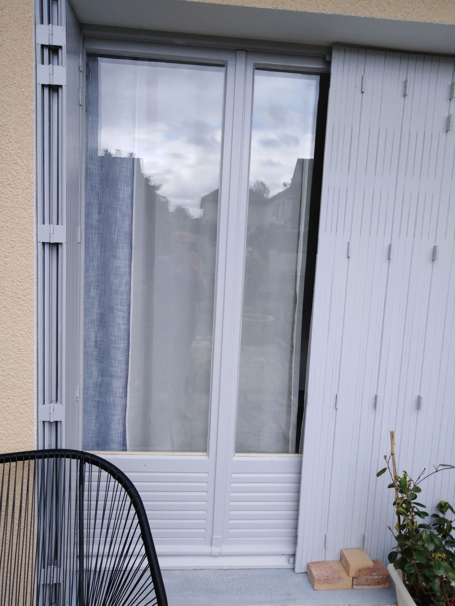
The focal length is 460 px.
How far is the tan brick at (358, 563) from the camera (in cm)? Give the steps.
Endpoints: (342, 549), (355, 575)
Actual span ≈ 13.0 cm
Span in the image = √((355 − 342)² + (575 − 549)²) = 29 px
Depth = focal length × actual span / span in the image = 460 × 13.0 / 29 = 206.2 cm
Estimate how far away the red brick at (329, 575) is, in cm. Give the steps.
Endpoints: (309, 579), (351, 577)
Actual span ≈ 18.8 cm
Span in the image = √((351 − 309)² + (579 − 577)²) = 42 px
Depth = focal length × actual span / span in the image = 460 × 18.8 / 42 = 205.9 cm
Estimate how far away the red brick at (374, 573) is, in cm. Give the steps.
Endpoints: (352, 578), (391, 578)
Actual span ≈ 17.2 cm
Span in the image = 391 − 352 = 39 px
Depth = focal length × actual span / span in the image = 460 × 17.2 / 39 = 202.9 cm
